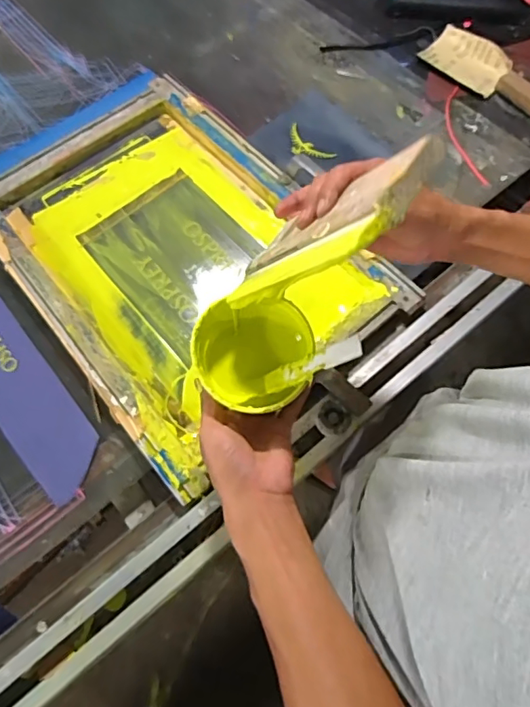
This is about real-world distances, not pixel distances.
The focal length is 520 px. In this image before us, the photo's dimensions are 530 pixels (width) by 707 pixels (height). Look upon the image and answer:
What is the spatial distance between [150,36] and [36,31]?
0.21 metres

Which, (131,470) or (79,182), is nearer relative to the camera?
(131,470)

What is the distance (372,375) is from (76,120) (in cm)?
60.2

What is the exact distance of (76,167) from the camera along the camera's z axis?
735mm

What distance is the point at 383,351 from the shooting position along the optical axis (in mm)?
637

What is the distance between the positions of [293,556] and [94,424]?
301mm

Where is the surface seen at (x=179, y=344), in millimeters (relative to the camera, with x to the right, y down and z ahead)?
(-111, -15, 655)

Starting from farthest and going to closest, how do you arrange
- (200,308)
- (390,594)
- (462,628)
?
(200,308) → (390,594) → (462,628)

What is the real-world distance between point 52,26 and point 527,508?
3.266 ft

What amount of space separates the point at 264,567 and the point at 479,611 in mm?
191

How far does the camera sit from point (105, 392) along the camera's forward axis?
1.982 ft

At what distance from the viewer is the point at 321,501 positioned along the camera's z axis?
4.189ft

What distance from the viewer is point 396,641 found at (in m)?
0.38

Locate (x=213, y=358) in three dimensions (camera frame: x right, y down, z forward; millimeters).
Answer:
(-54, 2, 520)

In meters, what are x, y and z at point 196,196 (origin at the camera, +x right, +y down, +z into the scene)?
(-0.103, -0.235, 0.734)

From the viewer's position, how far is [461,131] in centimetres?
78.6

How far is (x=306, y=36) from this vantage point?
33.52 inches

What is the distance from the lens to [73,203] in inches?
28.44

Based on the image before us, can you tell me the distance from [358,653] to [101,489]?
0.33m

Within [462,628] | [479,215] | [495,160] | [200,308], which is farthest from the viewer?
[495,160]

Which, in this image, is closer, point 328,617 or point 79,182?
point 328,617

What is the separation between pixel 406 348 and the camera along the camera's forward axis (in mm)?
639

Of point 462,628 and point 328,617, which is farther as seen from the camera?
point 328,617
